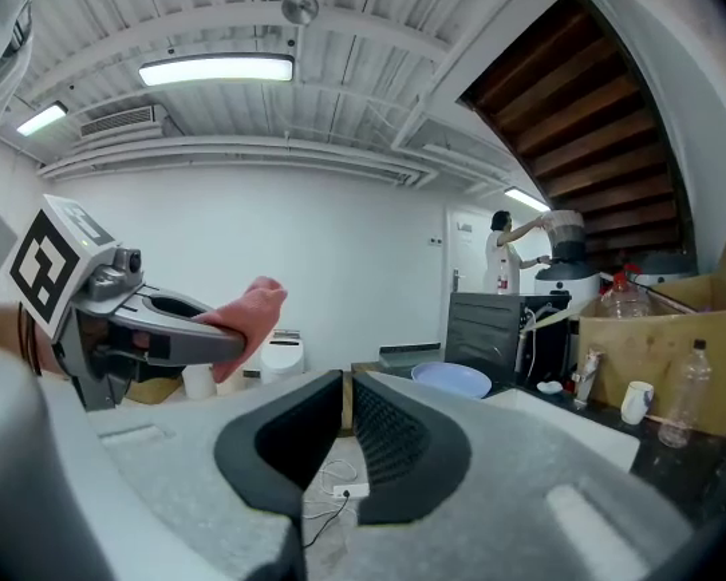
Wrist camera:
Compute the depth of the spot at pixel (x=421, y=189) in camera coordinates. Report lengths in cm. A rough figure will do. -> 264 cm, roughly.
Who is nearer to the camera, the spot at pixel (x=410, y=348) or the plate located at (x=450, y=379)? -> That's the plate located at (x=450, y=379).
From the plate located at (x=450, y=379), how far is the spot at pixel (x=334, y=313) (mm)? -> Roughly 1791 mm.
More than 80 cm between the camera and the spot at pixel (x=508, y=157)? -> yes
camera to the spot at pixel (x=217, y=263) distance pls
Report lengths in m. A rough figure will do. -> The depth is 1.92 m.
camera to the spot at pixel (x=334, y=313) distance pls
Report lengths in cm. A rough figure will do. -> 234 cm.
